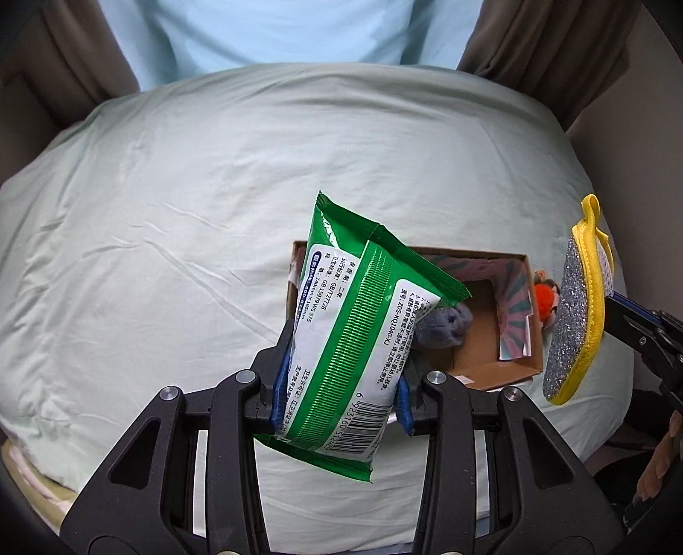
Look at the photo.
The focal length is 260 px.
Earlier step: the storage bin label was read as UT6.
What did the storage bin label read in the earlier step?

The storage bin label read UT6.

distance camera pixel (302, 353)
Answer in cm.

8.7

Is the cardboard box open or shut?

The cardboard box is open.

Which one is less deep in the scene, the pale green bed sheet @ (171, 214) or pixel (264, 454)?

pixel (264, 454)

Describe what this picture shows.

A black gripper holds a green and white plastic packet above a pale sheet with an open cardboard box on it, while another gripper at the right holds a silvery sponge with yellow edging.

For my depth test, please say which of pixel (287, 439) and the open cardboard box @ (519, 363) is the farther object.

open cardboard box @ (519, 363)

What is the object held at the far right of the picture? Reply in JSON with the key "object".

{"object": "silvery scrubbing sponge with yellow trim"}

